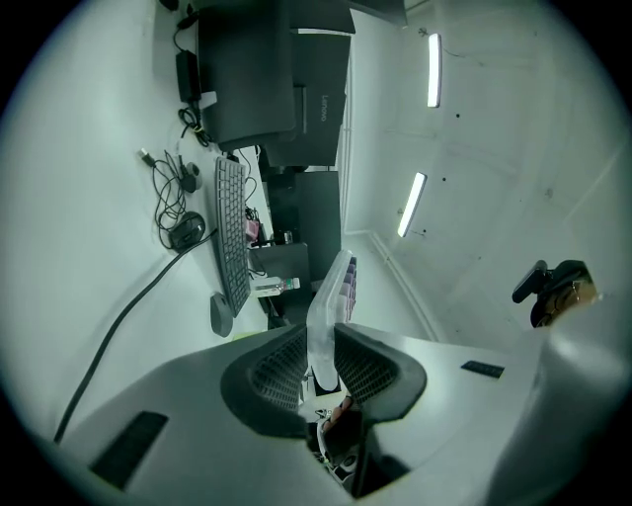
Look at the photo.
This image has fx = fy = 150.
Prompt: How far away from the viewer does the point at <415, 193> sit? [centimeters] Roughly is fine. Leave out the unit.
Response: 206

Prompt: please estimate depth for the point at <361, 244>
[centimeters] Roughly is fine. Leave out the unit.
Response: 381

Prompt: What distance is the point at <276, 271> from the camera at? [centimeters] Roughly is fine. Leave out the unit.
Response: 63

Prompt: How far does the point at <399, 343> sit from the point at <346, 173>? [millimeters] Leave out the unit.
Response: 3267

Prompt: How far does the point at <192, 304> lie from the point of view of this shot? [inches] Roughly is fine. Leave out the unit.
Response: 9

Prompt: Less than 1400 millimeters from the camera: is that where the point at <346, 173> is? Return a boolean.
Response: False

